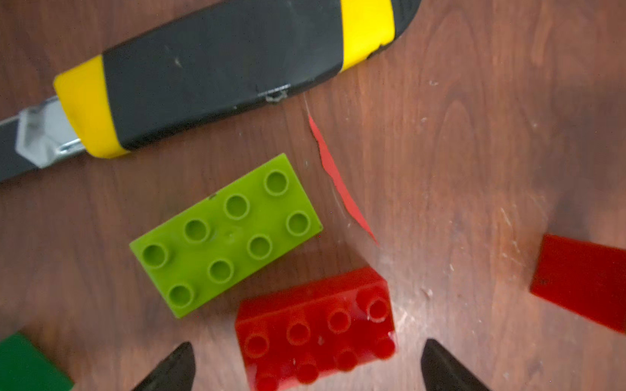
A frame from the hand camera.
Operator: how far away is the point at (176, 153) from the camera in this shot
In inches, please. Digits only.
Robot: 4.3
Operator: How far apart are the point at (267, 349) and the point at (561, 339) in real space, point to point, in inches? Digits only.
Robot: 6.6
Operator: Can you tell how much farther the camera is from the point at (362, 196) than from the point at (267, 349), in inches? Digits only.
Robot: 1.0
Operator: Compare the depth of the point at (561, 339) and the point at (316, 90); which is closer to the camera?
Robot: point at (316, 90)
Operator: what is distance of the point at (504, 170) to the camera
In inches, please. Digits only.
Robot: 5.2
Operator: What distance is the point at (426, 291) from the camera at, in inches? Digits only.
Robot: 5.1
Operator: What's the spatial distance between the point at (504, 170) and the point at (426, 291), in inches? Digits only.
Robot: 2.8
